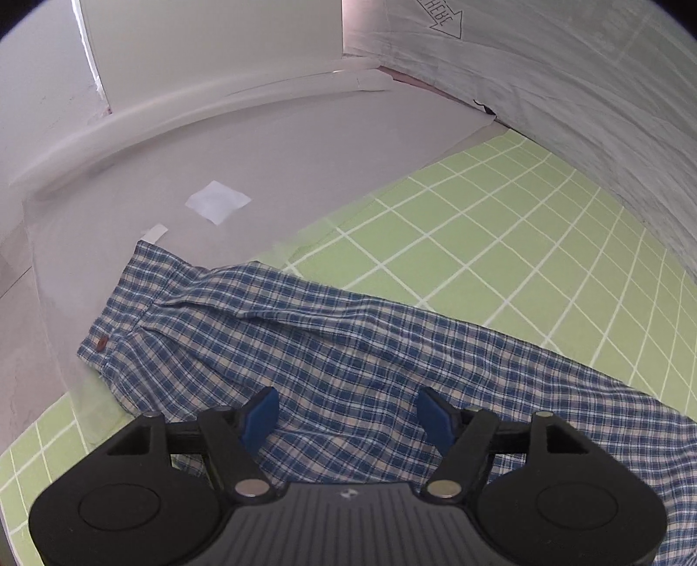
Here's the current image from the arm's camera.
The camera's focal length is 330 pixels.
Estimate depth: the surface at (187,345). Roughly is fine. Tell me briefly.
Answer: Somewhere near 17 centimeters.
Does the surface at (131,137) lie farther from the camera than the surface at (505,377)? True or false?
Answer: true
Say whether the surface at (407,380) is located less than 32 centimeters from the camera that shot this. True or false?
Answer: true
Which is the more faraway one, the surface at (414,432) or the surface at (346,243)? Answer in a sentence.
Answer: The surface at (346,243) is deeper.
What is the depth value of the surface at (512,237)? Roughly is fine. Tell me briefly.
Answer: About 23 centimeters.
